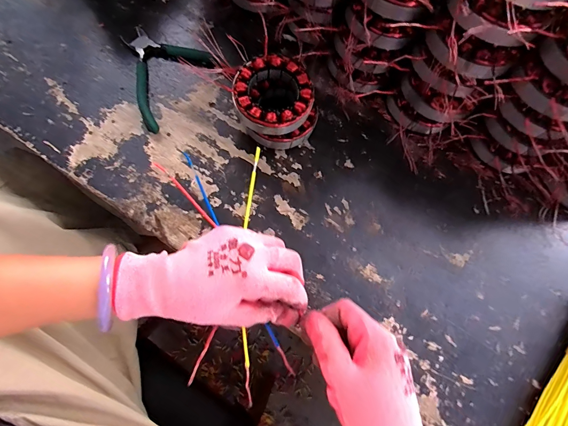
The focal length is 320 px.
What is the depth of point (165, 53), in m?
0.393
